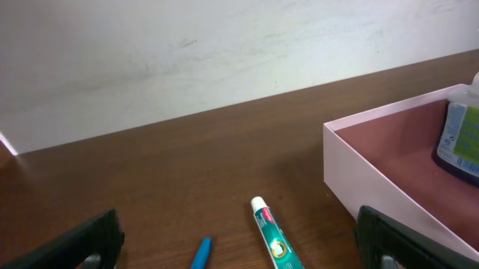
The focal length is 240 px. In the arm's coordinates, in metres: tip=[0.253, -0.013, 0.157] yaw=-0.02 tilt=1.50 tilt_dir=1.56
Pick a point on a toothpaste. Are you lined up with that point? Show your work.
Toothpaste: at (283, 256)
Spot straight below the gripper: below the image
Offset right in the image ≈ 0.014 m
Offset up in the image ≈ 0.078 m
Image right, in the arm's axes = (cos(yaw), sin(yaw)) = (cos(-0.02), sin(-0.02)) = (1.000, -0.020)
Image up, in the arm's axes = (-sin(yaw), cos(yaw)) = (0.020, 1.000)
Move = offset right · image right + offset up · image up = 0.014 · (1.000, -0.020) + 0.078 · (0.020, 1.000) = (0.016, 0.078) m
New position = tip + move = (0.253, -0.013) + (0.016, 0.078) = (0.269, 0.065) m
Length of the move = √(0.016² + 0.078²) = 0.080 m
Lined up (within 0.02 m)? 0.080 ≥ 0.02, so no
